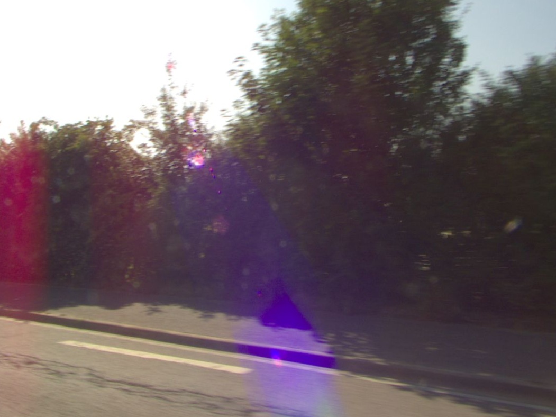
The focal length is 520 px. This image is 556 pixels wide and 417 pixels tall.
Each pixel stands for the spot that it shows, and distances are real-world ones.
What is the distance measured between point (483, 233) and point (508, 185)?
76cm

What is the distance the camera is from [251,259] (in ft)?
34.2

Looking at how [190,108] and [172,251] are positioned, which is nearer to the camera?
[172,251]

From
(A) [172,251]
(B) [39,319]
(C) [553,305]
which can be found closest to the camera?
(C) [553,305]

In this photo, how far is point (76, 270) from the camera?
42.8 ft

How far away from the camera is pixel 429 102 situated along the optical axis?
10.1 metres

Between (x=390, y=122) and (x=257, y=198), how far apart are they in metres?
2.88

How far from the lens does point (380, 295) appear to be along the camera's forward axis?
931cm

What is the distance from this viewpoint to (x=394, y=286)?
9073mm

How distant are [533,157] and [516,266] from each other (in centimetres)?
155

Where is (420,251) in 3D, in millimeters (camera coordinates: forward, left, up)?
(8612, -2268, -664)

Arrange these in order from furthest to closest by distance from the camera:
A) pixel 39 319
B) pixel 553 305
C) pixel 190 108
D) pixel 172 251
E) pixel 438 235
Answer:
pixel 190 108, pixel 172 251, pixel 39 319, pixel 438 235, pixel 553 305

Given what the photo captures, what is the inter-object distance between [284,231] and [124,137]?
6.99 m

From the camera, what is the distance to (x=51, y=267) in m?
13.5

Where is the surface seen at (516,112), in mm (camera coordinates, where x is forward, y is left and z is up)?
(8066, -3483, 1354)

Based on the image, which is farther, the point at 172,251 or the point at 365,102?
the point at 172,251

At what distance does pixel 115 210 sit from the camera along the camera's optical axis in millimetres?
12340

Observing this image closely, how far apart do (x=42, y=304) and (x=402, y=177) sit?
286 inches

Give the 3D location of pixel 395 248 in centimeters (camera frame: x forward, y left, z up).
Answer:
(868, -189, -64)

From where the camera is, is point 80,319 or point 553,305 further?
point 80,319

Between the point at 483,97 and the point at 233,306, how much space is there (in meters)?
5.44

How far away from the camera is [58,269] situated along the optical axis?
44.3 ft

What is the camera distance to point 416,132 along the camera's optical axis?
950cm
